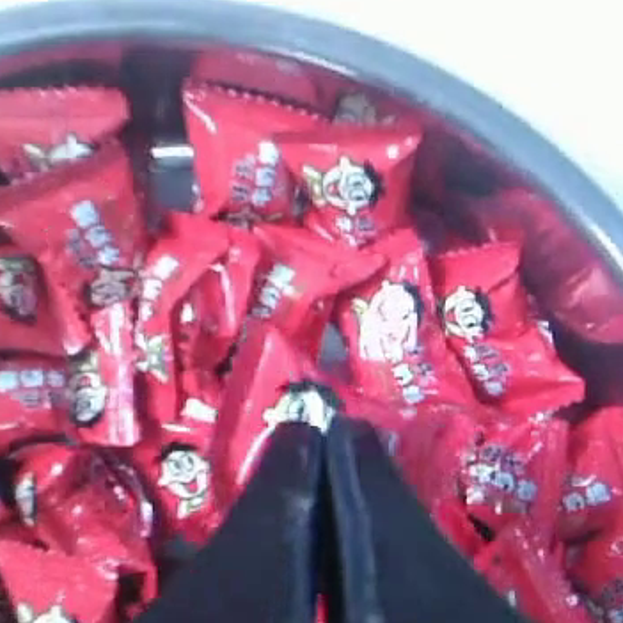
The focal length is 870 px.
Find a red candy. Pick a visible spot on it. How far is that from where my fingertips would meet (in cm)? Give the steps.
Where the fingertips would meet: pixel (325, 480), depth ≈ 12.0 cm
Red candy: pixel (34, 130), depth ≈ 16.4 cm
Ahead = object depth - fingertip depth = 16.4 - 12.0 = 4.4 cm
Right of the fingertips ≈ -5.4 cm
Down from the fingertips ≈ -5.4 cm
Total distance = √(ahead² + right² + down²) = √(4.4² + (-5.4)² + (-5.4)²) = 8.8 cm
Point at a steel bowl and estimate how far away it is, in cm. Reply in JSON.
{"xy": [57, 38], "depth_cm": 15.7}
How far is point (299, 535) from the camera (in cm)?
8.6
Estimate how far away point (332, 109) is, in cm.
17.6
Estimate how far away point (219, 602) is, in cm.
7.3
